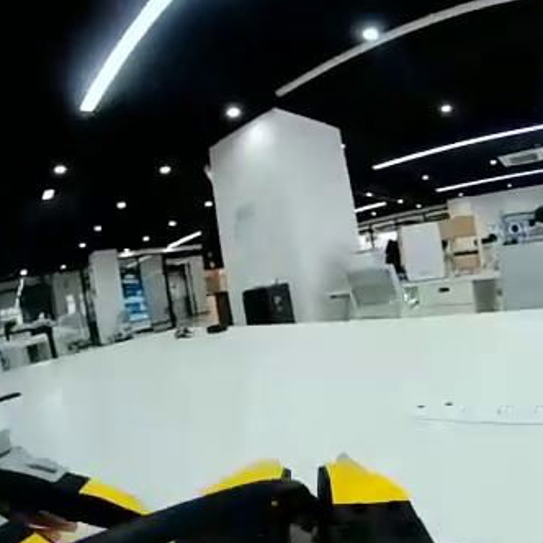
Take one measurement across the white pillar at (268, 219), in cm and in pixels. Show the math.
Real size ≈ 143.1 cm
Edge pixels: (220, 226), (354, 207)
Size in pixels = √((354 − 220)² + (226 − 207)²) = 135 px
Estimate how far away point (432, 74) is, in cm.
290.4
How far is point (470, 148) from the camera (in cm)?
461.9
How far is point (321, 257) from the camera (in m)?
3.163
